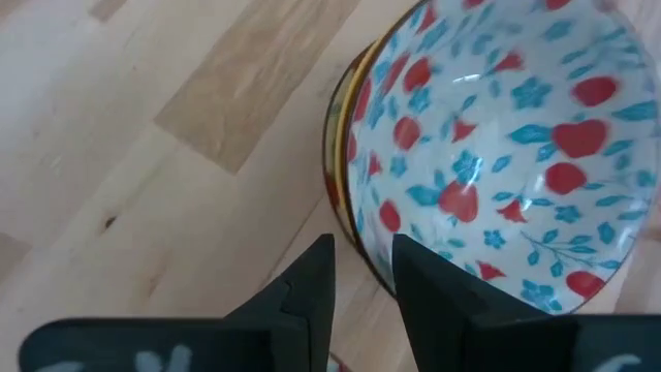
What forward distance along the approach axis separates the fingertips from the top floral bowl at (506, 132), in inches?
2.0 inches
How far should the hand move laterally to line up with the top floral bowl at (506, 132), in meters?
0.065 meters to the right
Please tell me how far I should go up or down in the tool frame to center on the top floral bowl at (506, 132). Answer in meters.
0.027 meters up
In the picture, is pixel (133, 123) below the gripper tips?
no
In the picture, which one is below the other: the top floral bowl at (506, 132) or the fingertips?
the fingertips
